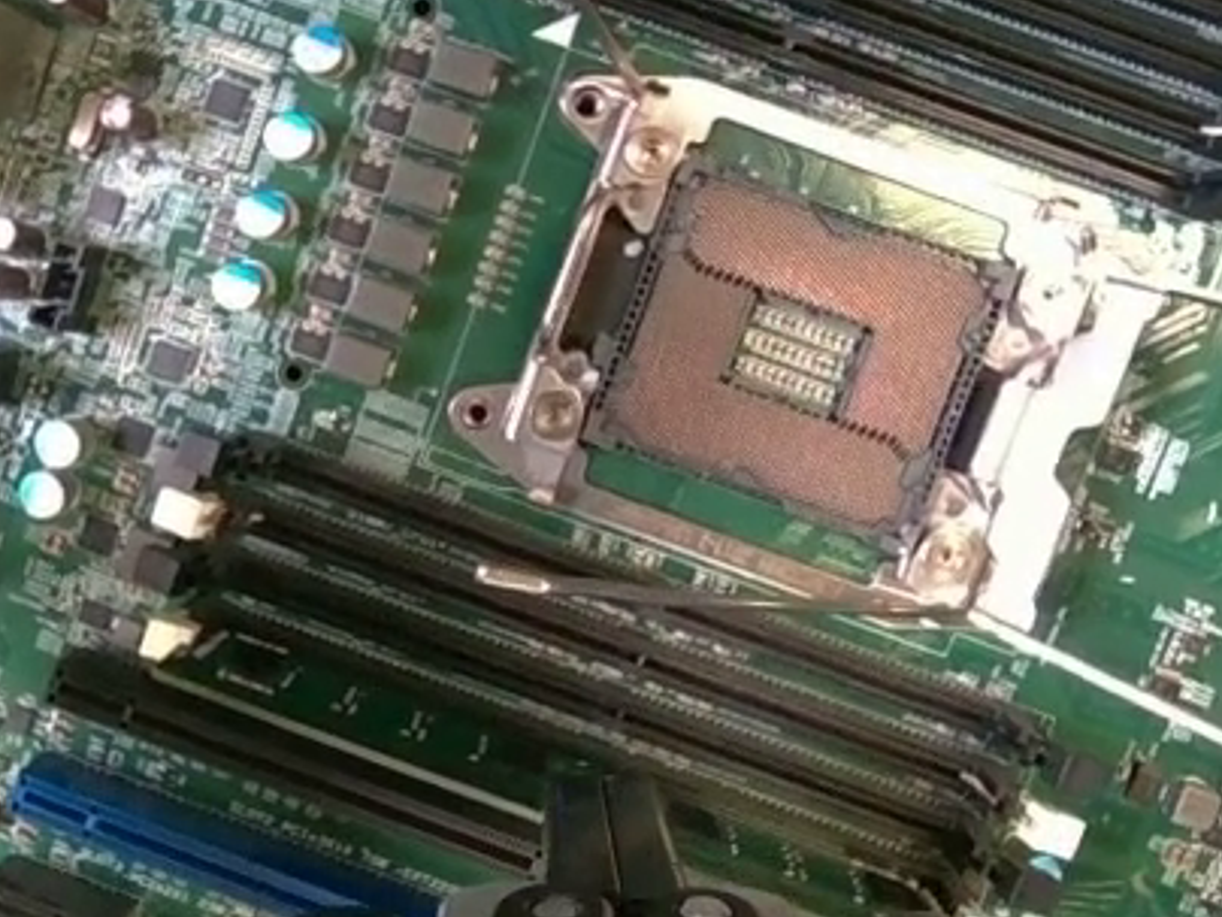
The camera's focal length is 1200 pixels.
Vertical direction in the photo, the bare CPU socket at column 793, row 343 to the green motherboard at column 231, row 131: up.
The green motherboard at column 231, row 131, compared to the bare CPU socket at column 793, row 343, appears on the left side in the image.
